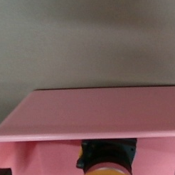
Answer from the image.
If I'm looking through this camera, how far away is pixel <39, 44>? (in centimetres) 19.9 cm.
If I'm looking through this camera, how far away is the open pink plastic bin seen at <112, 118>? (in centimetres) 16.2 cm.
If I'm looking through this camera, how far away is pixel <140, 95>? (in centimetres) 19.2 cm.
